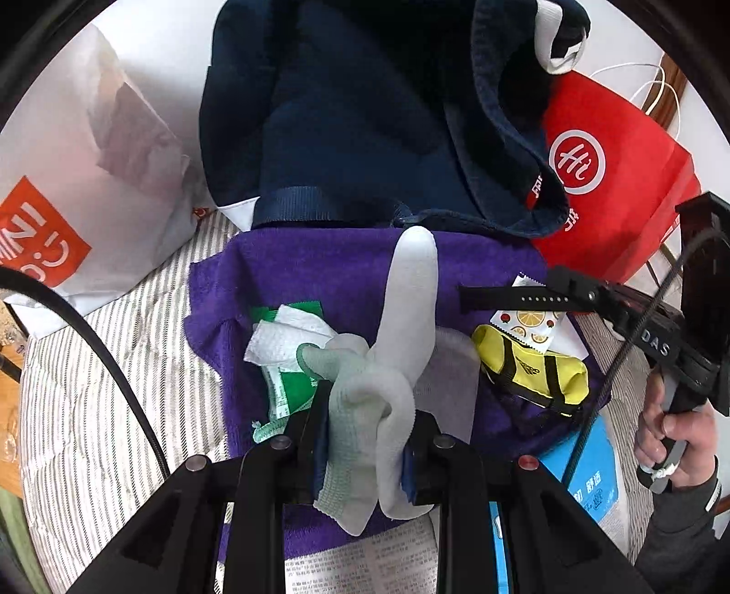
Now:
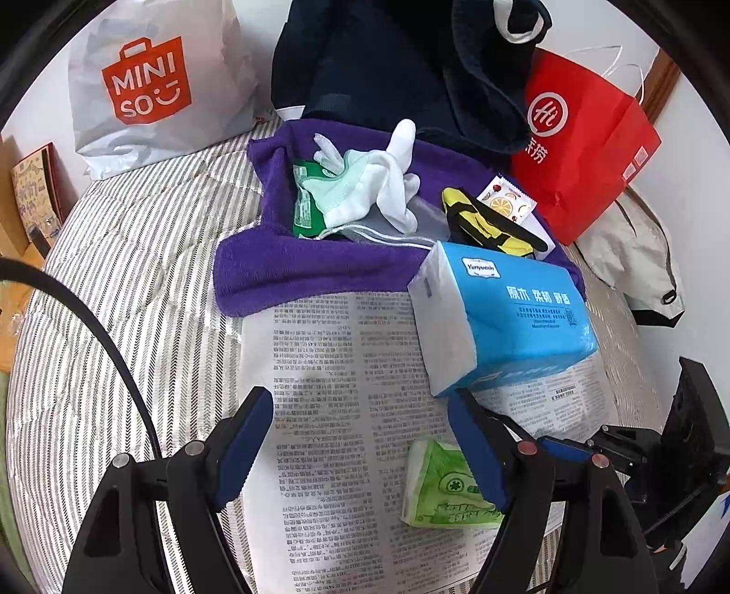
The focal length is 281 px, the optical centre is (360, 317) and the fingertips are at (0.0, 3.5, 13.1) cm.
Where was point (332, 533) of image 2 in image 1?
out of view
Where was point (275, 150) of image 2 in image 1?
[220, 327]
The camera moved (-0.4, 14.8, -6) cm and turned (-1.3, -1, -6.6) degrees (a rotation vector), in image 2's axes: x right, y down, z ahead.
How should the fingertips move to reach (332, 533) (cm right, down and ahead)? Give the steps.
Match in image 1: out of view, so can't triangulate
Depth ≈ 11.9 cm
Right of the camera ≈ -1.5 cm
Down from the camera ≈ 11.7 cm
From the fingertips = (right, down, depth) − fingertips = (-1.5, 11.7, 11.9) − (0.0, 3.5, 13.1) = (-1.5, 8.2, -1.2) cm
Would the fingertips close on that exact spot? no
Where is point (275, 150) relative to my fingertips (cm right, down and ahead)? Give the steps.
Match in image 1: (220, 327)
Lens distortion: too large to triangulate
Depth ≈ 21.7 cm
Right of the camera ≈ -7.8 cm
Down from the camera ≈ -15.5 cm
From the fingertips = (right, down, depth) − fingertips = (-7.8, -15.5, 21.7) − (0.0, 3.5, 13.1) = (-7.8, -19.0, 8.6) cm
Would the fingertips close on that exact spot? no
